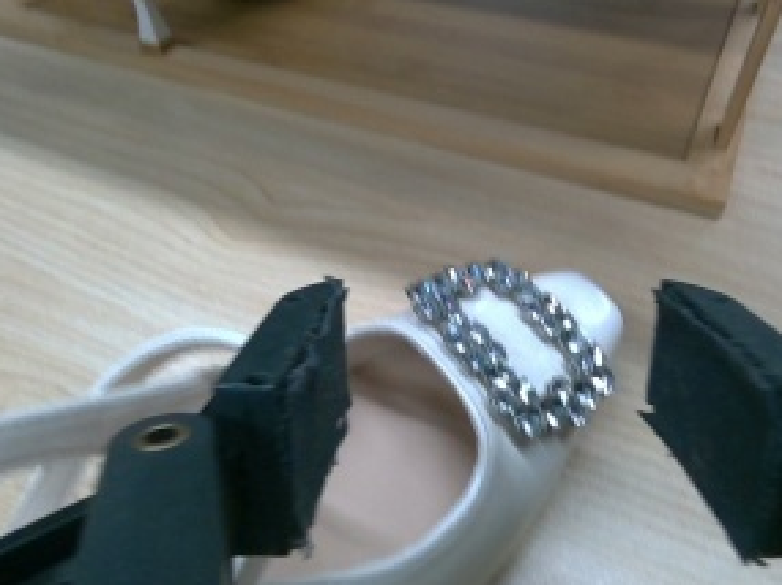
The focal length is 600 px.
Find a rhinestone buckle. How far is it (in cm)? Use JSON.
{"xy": [540, 414], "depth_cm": 14.5}
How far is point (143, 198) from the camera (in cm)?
26.7
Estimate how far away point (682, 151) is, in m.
0.27
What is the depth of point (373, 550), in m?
0.16
